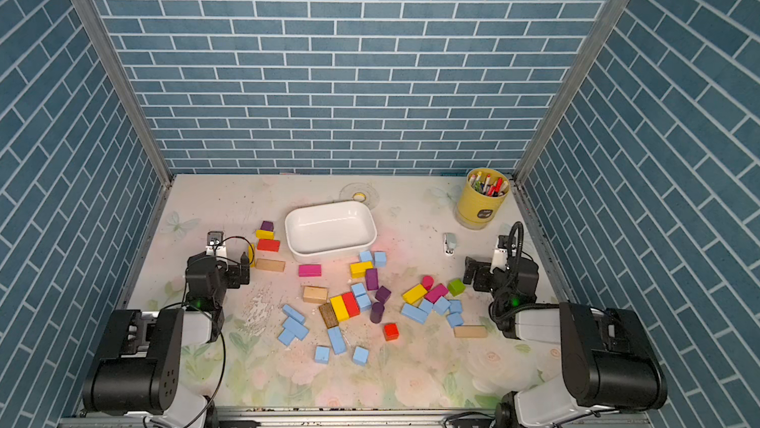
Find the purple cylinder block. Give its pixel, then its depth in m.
(376, 314), 0.918 m
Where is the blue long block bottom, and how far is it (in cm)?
(339, 344), 87.5 cm
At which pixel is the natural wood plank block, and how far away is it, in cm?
(462, 332), 90.2 cm
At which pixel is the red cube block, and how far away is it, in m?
(391, 331), 0.906 m
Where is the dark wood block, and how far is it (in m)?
(328, 314), 0.917 m
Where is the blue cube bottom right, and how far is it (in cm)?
(361, 356), 84.1 cm
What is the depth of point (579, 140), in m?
0.988
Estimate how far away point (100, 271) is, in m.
0.916
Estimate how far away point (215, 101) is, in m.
1.050
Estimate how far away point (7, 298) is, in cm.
64.6
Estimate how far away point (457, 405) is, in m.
0.802
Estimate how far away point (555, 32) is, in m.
0.907
